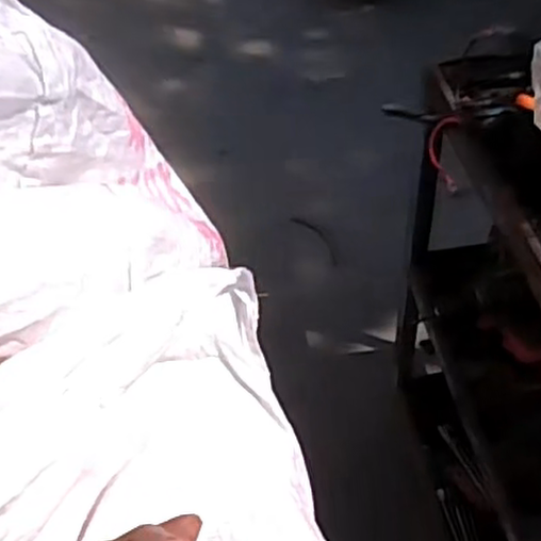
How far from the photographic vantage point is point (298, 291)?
157.6 centimetres

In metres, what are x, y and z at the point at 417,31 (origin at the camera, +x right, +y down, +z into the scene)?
(0.430, -0.666, 2.247)

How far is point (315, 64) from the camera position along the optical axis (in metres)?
2.26

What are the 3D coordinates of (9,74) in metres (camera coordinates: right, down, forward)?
(-0.139, -0.102, 0.454)

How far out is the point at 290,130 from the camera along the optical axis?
2.11 metres

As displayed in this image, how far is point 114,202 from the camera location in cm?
48.6

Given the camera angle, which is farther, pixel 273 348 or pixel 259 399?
pixel 273 348

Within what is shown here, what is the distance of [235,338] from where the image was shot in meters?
0.51

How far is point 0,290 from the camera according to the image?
1.144 ft

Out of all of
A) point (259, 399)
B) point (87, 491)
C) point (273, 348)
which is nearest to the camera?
point (87, 491)

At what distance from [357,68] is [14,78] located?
6.150 ft

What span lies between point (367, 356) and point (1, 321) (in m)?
1.19

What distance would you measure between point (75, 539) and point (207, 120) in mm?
1771

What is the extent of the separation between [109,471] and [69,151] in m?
0.22

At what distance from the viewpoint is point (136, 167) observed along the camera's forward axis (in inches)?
24.72

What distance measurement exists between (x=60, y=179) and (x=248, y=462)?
0.22m

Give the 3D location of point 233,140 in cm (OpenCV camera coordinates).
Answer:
(-8.6, -32.6, 206.8)

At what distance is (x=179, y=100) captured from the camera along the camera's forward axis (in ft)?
6.72

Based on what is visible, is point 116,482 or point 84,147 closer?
point 116,482

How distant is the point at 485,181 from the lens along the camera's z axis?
779mm

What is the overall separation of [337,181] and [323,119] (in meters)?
0.36

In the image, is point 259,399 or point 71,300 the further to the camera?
point 259,399

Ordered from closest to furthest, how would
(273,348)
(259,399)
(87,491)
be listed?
(87,491), (259,399), (273,348)
